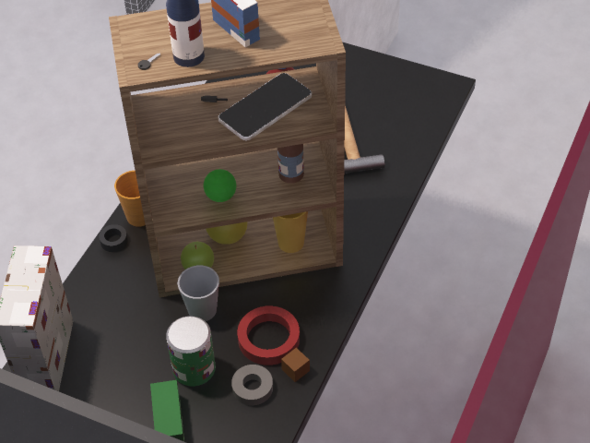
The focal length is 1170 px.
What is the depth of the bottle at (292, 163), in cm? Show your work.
Real span ≈ 4.3 cm
Edge pixels: (279, 164), (304, 163)
Apparent span = √((304 - 279)² + (164 - 163)²) = 25 px
Distance = focal length × real span / apparent span = 1170 × 4.3 / 25 = 201.2 cm
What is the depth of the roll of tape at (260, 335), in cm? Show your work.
Real span ≈ 10.6 cm
Edge pixels: (238, 335), (299, 335)
Apparent span = 299 - 238 = 61 px
Distance = focal length × real span / apparent span = 1170 × 10.6 / 61 = 203.3 cm
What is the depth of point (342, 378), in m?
2.998
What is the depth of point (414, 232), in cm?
330.2
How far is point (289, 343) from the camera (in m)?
2.015
